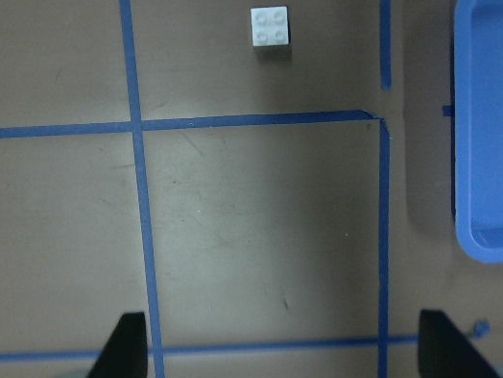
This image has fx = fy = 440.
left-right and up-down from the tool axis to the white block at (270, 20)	0.5 centimeters right; 14.9 centimeters up
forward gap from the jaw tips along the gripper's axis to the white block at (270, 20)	23.6 centimeters
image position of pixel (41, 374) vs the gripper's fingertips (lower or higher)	lower
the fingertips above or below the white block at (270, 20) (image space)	below
